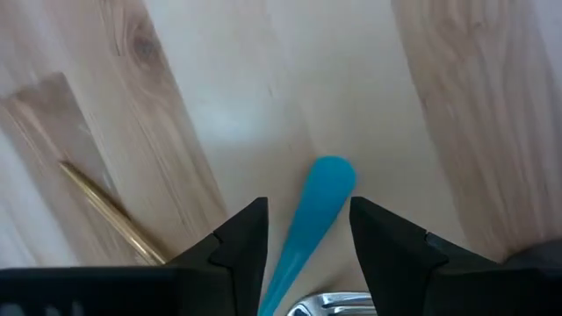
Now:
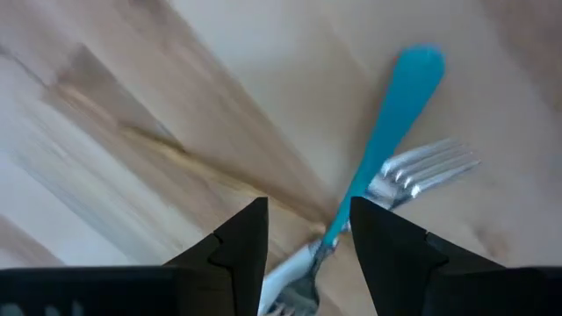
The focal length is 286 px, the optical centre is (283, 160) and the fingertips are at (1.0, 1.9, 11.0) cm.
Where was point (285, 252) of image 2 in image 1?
out of view
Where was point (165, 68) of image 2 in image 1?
[139, 124]
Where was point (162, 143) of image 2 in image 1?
[95, 189]
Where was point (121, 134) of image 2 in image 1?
[58, 167]
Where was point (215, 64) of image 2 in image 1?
[192, 138]
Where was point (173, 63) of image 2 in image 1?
[149, 123]
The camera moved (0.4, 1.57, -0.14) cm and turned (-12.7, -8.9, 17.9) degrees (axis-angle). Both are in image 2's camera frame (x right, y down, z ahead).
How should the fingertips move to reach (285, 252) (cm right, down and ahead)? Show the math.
Same point in image 1: out of view, so can't triangulate
Depth by eye ≈ 15.9 cm
Right of the camera = (x − centre x) × depth / focal length = (285 − 283) × 15.9 / 286 = 0.1 cm
Down from the camera = (y − centre y) × depth / focal length = (252 − 160) × 15.9 / 286 = 5.1 cm
From the fingertips = (right, down, depth) − fingertips = (0.1, 5.1, 15.9) − (1.0, 1.9, 11.0) = (-0.9, 3.2, 4.9) cm
If I closed now, would that point be between the fingertips? no
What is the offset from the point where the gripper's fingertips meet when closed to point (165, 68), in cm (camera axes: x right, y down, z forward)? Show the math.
Same point in image 1: (139, 124)
Lens distortion: small
Corrected for the turn = (139, 124) rotated by (12.7, 8.9, -17.9) degrees = (173, 101)
Parallax in y = 101 − 68 = 33 px
Pixels from centre = 101 − 160 = -59 px
Depth = (focal length × move down − pixels from centre × move ahead) / parallax = (286 × 1.57 − (-59) × (-0.14)) / 33 = (449.02 − 8.26) / 33 = 440.76 / 33 = 13.4 cm
Right of the camera = (x − centre x) × depth / focal length = (165 − 283) × 13.4 / 286 = -5.5 cm
Down from the camera = (y − centre y) × depth / focal length = (68 − 160) × 13.4 / 286 = -4.3 cm
From the fingertips = (right, down, depth) − fingertips = (-5.5, -4.3, 13.4) − (1.0, 1.9, 11.0) = (-6.5, -6.2, 2.4) cm
If I closed now, would that point be between the fingertips? no
